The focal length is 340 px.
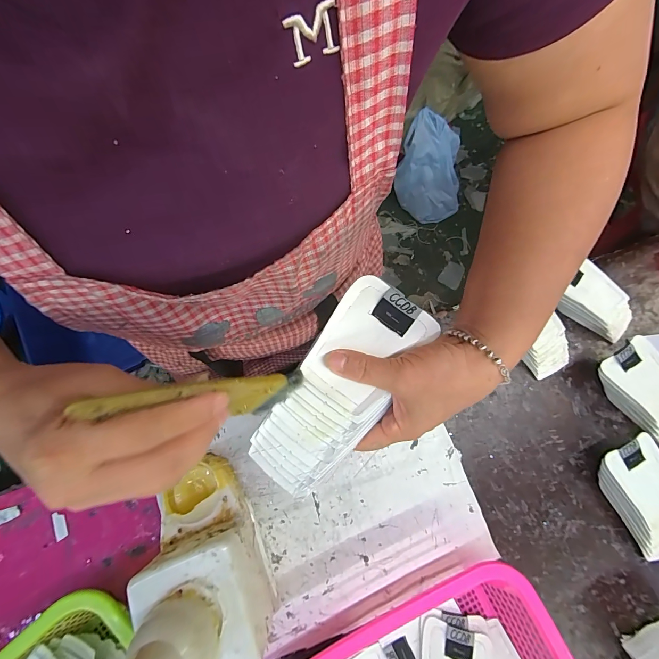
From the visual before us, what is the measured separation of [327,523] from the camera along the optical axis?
0.452 meters

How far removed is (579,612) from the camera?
0.448 meters

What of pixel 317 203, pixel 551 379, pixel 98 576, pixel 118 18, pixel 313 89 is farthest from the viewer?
pixel 551 379

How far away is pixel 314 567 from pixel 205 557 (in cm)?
16.9

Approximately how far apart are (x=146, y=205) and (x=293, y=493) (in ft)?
0.713

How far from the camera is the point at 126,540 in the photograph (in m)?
0.463

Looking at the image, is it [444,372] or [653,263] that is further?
[653,263]

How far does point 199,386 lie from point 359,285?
6.40 inches

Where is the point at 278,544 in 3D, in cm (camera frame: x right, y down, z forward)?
(-6.7, 28.5, 44.3)

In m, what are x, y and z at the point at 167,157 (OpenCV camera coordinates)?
(-0.081, -0.086, 0.167)

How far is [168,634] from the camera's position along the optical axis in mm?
282

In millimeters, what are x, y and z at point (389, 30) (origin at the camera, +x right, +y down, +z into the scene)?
(26, -130, 146)

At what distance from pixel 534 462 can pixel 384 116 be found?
527mm

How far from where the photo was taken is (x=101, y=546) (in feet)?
1.511

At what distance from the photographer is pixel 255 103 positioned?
0.159 meters

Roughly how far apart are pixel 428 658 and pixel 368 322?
0.444 meters

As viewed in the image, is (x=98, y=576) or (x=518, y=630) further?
(x=98, y=576)

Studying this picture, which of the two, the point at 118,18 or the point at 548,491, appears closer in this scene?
the point at 118,18

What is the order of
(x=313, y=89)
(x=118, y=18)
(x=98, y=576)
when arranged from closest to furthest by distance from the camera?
1. (x=118, y=18)
2. (x=313, y=89)
3. (x=98, y=576)

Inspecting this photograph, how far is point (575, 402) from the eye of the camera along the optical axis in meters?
0.533

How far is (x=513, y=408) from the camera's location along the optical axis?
52.0cm

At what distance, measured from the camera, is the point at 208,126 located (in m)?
0.161

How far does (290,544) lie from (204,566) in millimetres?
142
